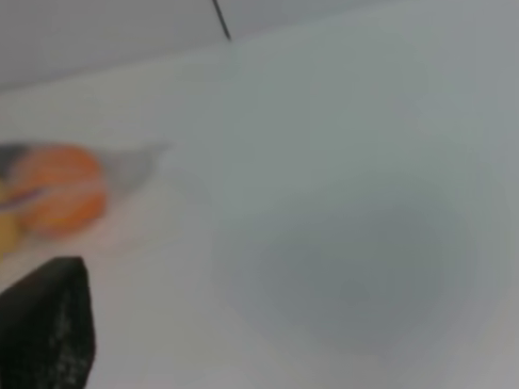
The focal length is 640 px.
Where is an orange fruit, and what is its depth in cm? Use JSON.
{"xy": [67, 175], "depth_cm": 52.5}
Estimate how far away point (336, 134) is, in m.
0.56
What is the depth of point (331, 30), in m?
0.68
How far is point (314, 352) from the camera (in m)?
0.42
